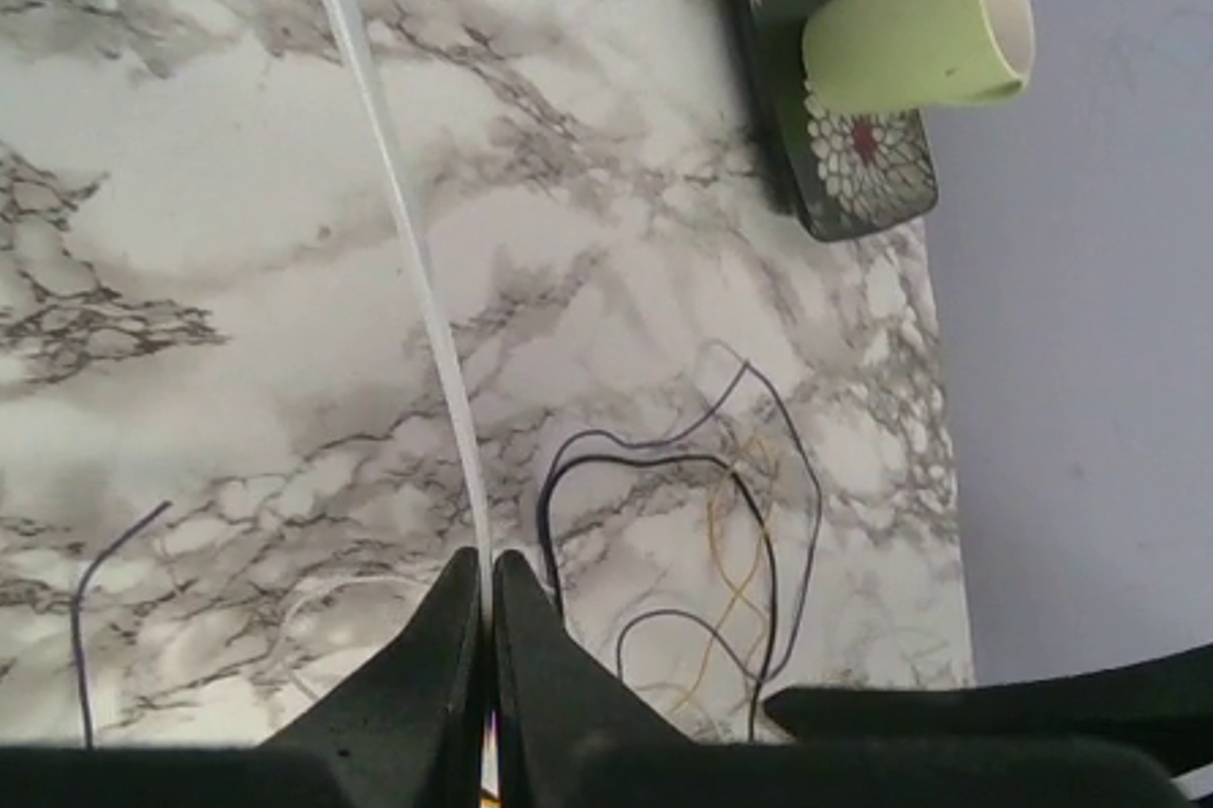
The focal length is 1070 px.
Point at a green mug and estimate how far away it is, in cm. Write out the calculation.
Location: (934, 28)
Opposite edges: (809, 74), (1028, 1)
Apparent size = √((1028 - 809)² + (74 - 1)²) = 231 px
Actual size ≈ 12.0 cm
Distance = focal length · actual size / apparent size = 1070 · 12.0 / 231 = 55.6 cm
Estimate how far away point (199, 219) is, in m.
0.324
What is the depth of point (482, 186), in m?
0.417
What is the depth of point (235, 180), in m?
0.335
